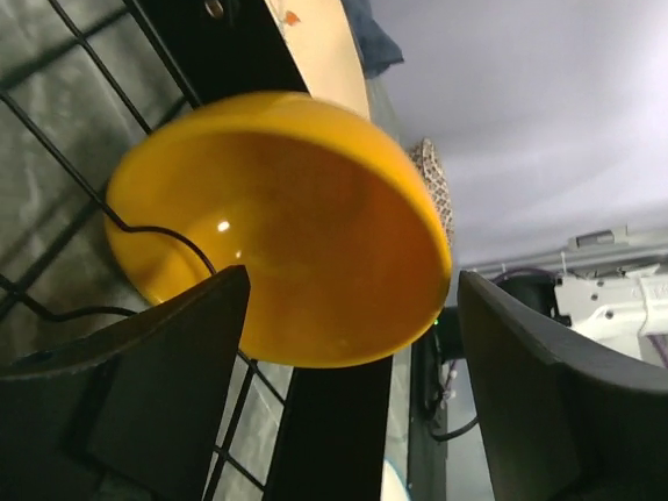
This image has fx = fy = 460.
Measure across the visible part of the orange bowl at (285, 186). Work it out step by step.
Actual span ≈ 10.5 cm
Opposite edges: (195, 111), (408, 343)
Span in pixels = √((408 − 195)² + (343 − 111)²) = 315 px
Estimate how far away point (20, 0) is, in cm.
14.8
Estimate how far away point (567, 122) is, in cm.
65.5
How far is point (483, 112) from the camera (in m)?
0.651
